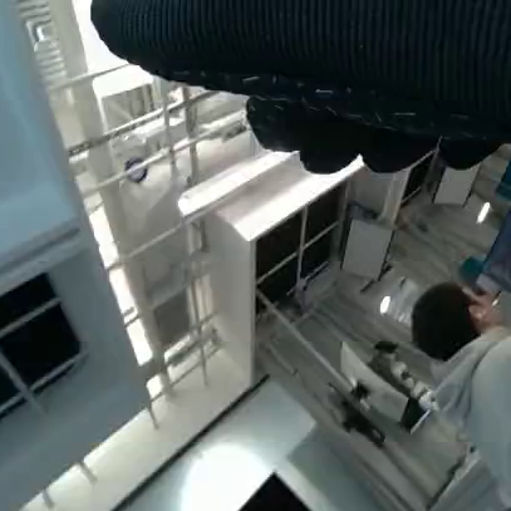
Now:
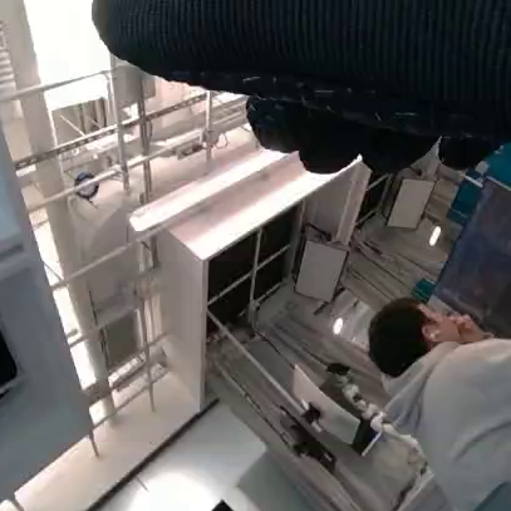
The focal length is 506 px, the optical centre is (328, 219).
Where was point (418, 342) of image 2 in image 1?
[466, 322]
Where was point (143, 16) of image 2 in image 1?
on the gripper
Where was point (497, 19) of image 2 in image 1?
on the gripper
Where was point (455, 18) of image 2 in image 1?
on the gripper
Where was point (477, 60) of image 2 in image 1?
on the gripper
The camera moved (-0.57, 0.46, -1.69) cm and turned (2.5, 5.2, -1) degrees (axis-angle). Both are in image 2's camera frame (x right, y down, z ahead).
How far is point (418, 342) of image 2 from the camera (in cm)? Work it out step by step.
In image 1: (466, 322)
Lens distortion: small
Without the rotation = (466, 322) rotated by (-2.5, -5.2, 1) degrees = (417, 345)
Disparity in y = 345 − 342 = 3 px, too small to triangulate
Depth ≈ 119.1 cm
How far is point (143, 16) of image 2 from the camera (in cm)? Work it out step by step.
In image 1: it moves with the camera, so can't triangulate
Depth ≈ 7.9 cm
